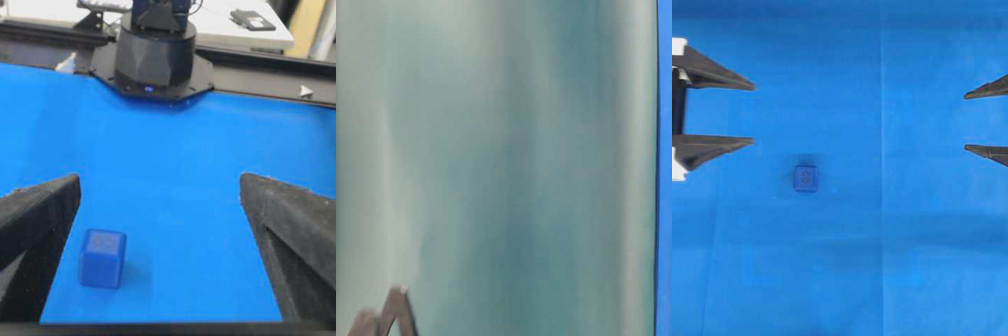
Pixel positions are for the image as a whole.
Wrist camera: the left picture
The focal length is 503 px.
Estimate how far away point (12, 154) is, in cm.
61.4
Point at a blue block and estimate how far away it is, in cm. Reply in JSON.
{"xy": [103, 257], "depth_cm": 44.8}
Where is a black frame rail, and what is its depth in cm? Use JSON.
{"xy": [287, 90], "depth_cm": 86.9}
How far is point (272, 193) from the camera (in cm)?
12.6
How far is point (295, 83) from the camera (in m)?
0.893
